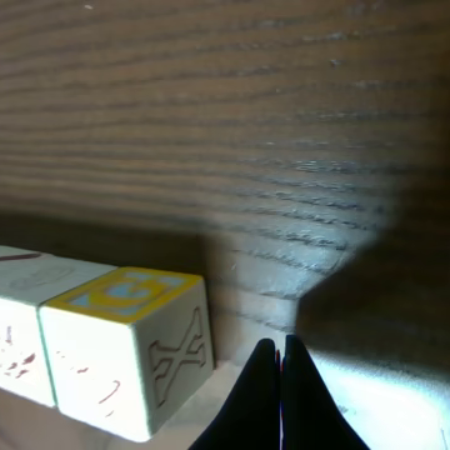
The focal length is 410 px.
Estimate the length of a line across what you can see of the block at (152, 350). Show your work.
True span: about 4.0 cm
Edge pixels: (50, 369), (210, 340)
Span in pixels = sqrt((210 - 50)^2 + (369 - 340)^2) = 163 px
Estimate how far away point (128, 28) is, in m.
0.103
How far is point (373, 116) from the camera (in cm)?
8.3
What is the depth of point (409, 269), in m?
0.088
